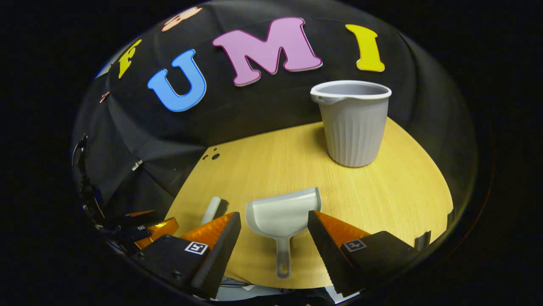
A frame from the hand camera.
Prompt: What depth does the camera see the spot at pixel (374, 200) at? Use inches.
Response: Maybe 10.5 inches.

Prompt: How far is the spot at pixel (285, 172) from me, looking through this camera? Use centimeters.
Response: Estimated at 46.7 centimeters.

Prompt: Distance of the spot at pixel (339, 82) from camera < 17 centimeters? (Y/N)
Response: N

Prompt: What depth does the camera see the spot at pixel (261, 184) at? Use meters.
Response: The camera is 0.456 meters from the spot at pixel (261, 184).

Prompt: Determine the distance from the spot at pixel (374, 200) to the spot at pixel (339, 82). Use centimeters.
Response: Roughly 43.5 centimeters.

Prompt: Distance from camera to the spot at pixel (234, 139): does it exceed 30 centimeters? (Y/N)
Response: Y

